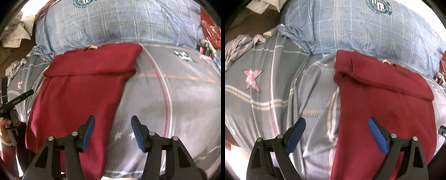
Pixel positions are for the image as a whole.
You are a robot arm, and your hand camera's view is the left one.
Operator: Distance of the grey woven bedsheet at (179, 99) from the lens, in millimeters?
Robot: 132mm
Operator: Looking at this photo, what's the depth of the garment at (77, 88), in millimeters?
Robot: 203mm
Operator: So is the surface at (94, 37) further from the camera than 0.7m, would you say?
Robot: no
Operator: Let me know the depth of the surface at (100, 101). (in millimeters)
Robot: 169mm
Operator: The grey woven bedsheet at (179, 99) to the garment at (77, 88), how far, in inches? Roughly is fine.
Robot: 9in
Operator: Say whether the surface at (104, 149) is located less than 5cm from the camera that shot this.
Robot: no
